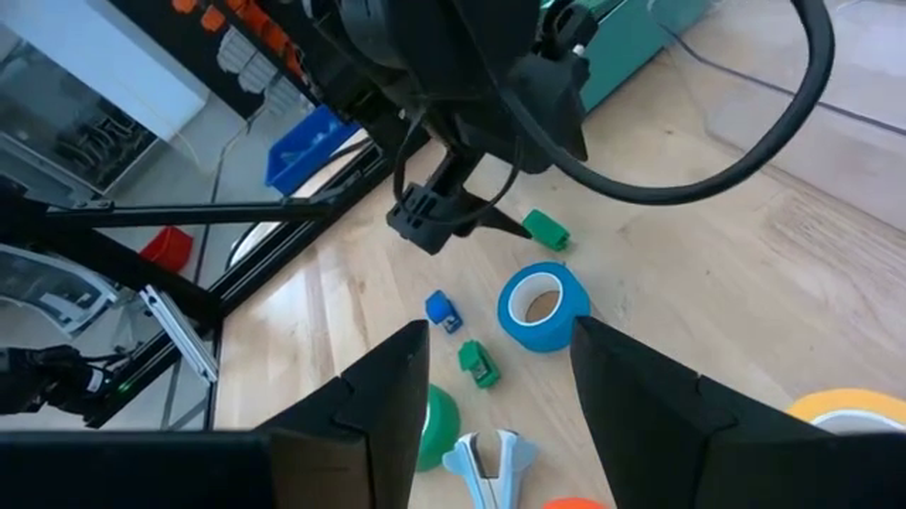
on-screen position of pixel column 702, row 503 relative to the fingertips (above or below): below
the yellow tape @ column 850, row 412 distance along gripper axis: 65 mm
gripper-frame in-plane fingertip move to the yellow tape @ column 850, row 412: 159 mm to the right and 75 mm down
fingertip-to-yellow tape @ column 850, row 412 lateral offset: 159 mm to the right
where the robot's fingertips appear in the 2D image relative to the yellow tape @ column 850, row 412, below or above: above
